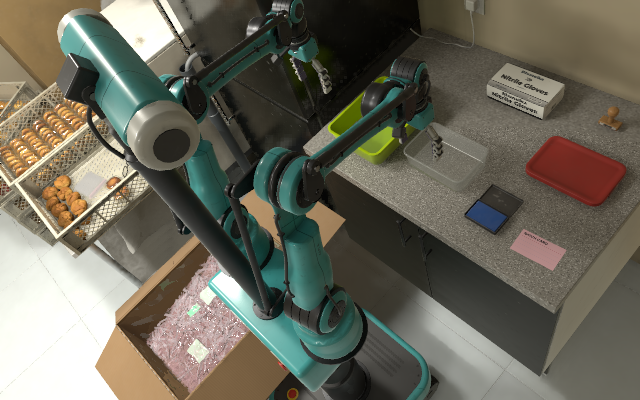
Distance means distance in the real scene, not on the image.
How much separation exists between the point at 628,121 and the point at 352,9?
37.91 inches

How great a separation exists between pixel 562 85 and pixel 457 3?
0.499m

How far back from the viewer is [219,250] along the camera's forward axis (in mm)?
1059

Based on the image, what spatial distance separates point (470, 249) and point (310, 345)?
603 mm

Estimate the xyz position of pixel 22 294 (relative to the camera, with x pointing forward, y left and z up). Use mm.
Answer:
(3014, 1740, -553)

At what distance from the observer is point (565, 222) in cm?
147.0

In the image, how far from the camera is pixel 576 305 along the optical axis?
1.615m

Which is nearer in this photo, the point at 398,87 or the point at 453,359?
the point at 398,87

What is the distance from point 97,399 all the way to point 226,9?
195.1cm

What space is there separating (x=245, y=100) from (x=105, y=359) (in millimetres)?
1228

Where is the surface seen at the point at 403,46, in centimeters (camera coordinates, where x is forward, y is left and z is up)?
(210.3, -34.1, 62.6)

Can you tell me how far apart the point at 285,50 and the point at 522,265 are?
0.881m

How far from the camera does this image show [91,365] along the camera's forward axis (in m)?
2.626

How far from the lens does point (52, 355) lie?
272.1cm

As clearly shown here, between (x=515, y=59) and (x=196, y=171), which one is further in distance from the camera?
(x=515, y=59)

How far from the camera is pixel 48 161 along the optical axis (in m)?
2.369

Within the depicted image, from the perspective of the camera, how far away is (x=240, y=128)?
2.692 metres

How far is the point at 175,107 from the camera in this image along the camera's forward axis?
0.635 metres

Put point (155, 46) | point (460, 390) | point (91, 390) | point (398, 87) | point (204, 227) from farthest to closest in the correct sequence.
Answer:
point (91, 390) > point (155, 46) > point (460, 390) > point (398, 87) > point (204, 227)

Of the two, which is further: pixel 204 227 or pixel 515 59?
pixel 515 59

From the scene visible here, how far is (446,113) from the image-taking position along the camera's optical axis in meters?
1.810

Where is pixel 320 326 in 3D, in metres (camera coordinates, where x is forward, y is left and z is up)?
(1.068, -0.001, -0.262)

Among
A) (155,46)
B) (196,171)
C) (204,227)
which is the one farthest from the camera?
(155,46)
